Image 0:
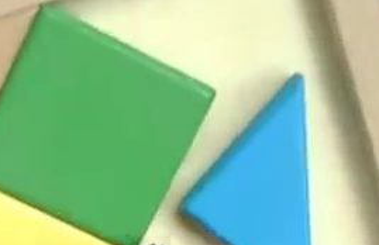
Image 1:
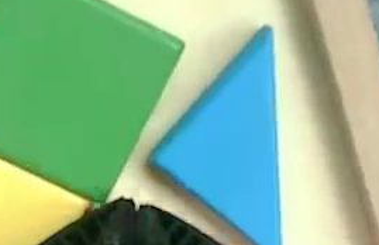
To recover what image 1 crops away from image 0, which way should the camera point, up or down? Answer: Up
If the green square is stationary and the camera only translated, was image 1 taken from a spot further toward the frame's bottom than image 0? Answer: Yes
